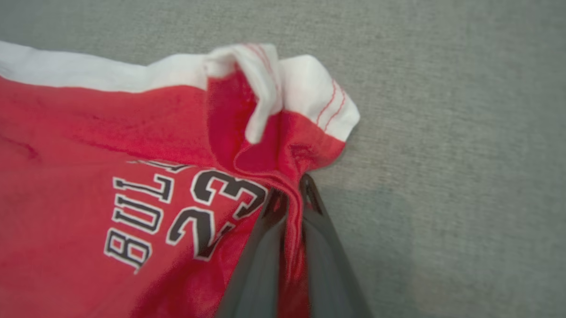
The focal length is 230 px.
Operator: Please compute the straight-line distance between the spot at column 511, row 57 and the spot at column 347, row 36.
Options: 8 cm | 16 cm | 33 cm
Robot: 8 cm
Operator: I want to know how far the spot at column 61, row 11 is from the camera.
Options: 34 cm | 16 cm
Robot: 16 cm
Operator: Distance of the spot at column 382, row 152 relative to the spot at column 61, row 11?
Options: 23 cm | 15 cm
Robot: 23 cm
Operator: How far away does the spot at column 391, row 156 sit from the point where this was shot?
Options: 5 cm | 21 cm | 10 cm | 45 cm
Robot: 10 cm
